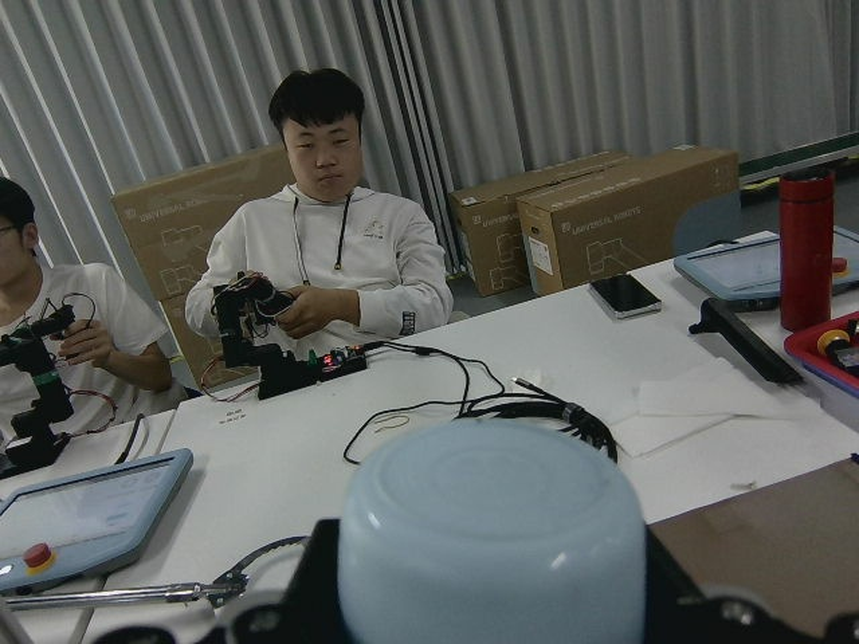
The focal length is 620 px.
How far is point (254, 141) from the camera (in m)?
3.07
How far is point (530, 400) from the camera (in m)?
0.90
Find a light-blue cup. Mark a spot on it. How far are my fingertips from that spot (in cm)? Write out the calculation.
Where the fingertips would meet: at (478, 546), depth ≈ 16.0 cm
Light-blue cup: at (493, 530), depth ≈ 10.3 cm
Forward = object depth - fingertip depth = 10.3 - 16.0 = -5.7 cm
Right of the fingertips ≈ -0.2 cm
Down from the fingertips ≈ -2.3 cm
Total distance = √(forward² + right² + down²) = √((-5.7)² + (-0.2)² + (-2.3)²) = 6.1 cm
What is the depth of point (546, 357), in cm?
99.2
